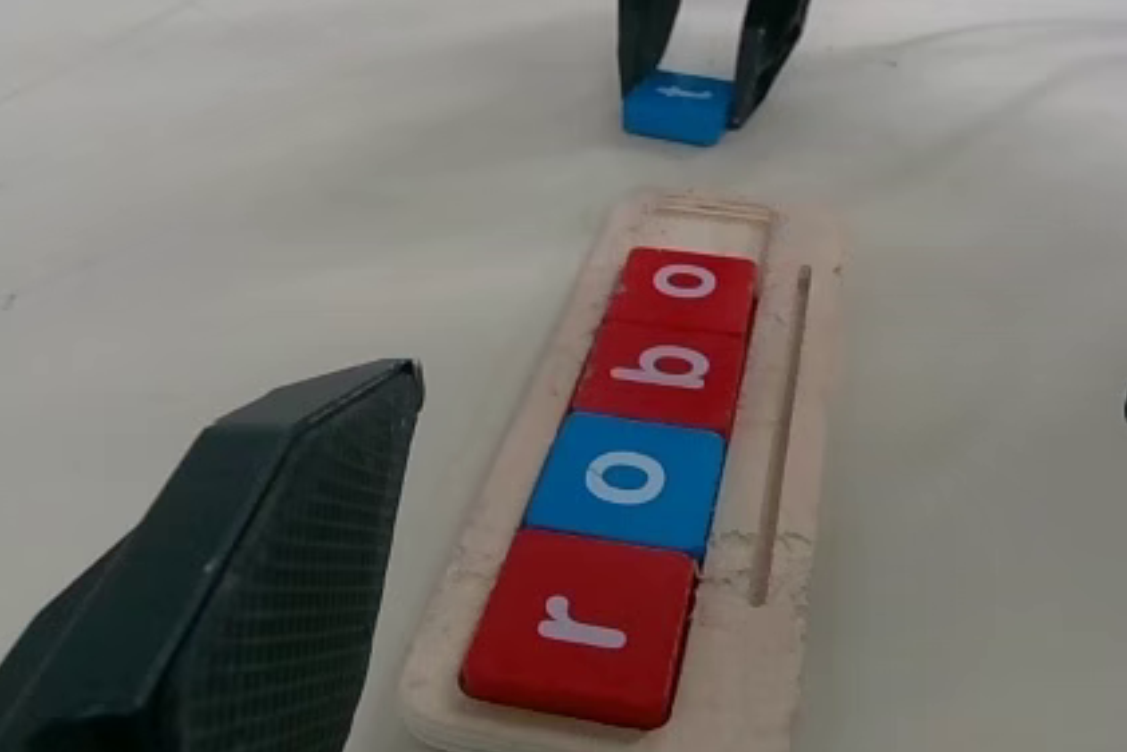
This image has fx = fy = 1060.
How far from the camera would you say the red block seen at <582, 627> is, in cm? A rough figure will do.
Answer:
About 17 cm.
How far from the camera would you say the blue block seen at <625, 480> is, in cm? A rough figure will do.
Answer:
About 20 cm.
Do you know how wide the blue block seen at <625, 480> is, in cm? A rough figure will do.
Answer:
Maybe 3 cm.
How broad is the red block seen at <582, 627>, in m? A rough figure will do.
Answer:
0.03 m, roughly.
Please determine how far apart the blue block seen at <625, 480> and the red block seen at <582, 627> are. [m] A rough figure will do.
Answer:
0.04 m
